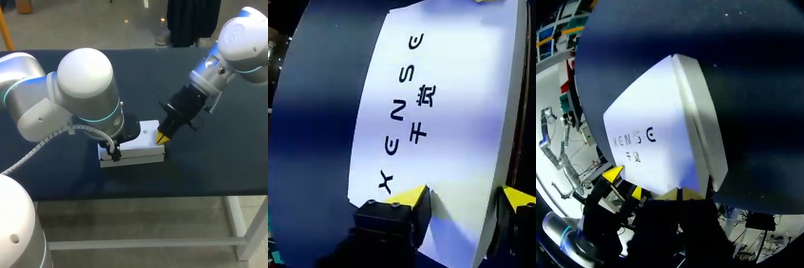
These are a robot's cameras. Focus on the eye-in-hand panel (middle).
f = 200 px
Depth to the box @ (445, 101), please.
11.2 cm.
Please report the distance between the lens and the spot at pixel (375, 193).
15.0 cm.
Find the distance between the spot at pixel (515, 200) and the camera.
8.0 cm.
Estimate depth: the spot at pixel (380, 133).
15.1 cm.
depth from camera for the spot at pixel (469, 10)
11.9 cm.
I'd like to know which is nearer the camera: the spot at pixel (314, 33) or the spot at pixel (477, 239).
The spot at pixel (477, 239).
